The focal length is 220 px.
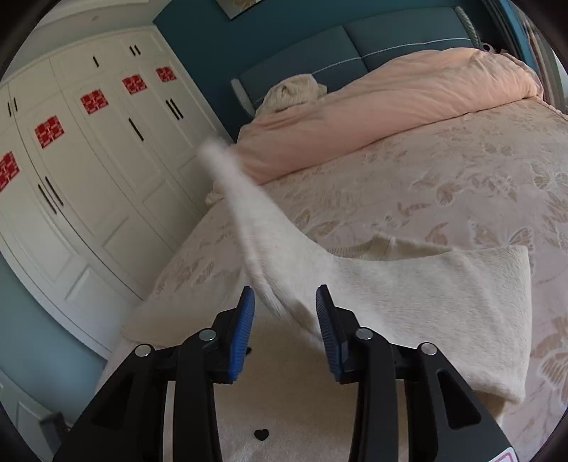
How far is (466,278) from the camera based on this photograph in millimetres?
209

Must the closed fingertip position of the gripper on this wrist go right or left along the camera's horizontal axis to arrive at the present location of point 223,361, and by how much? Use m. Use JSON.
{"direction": "left", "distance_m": 0.024}

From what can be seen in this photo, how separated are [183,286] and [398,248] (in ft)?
1.751

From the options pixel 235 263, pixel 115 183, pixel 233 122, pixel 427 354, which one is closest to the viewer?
pixel 427 354

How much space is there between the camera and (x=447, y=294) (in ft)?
0.698

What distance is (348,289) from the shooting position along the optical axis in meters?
0.292

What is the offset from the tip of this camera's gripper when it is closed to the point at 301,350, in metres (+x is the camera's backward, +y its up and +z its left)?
(-0.130, -0.108, -0.019)

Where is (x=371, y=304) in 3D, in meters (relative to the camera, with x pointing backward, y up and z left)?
(-0.259, -0.084, -0.110)

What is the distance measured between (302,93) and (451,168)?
3.194 ft

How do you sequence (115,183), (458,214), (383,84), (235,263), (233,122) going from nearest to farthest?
(458,214) < (235,263) < (383,84) < (115,183) < (233,122)

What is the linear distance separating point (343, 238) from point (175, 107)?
1835mm

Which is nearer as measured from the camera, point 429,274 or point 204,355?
point 204,355

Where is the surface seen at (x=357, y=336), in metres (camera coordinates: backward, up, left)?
(-0.075, -0.037, -0.027)

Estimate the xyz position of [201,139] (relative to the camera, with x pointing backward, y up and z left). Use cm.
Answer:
(-167.1, 85.9, 72.8)

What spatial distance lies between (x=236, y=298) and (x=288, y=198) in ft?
1.120

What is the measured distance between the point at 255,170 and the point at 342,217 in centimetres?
49.9

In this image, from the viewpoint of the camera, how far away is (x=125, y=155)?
1.082 m

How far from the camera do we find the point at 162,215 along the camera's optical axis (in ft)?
4.313

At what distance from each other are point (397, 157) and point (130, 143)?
1538 millimetres

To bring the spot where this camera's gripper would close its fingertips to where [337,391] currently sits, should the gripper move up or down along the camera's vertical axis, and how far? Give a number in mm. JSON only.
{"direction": "down", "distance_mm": 130}

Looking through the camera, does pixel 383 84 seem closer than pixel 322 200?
No

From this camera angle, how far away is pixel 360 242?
365 millimetres

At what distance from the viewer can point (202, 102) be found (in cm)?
170.0

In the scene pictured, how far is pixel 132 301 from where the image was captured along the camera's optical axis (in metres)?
1.041

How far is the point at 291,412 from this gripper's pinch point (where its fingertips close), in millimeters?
175

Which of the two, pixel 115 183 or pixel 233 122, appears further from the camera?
pixel 233 122

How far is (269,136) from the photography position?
0.793 meters
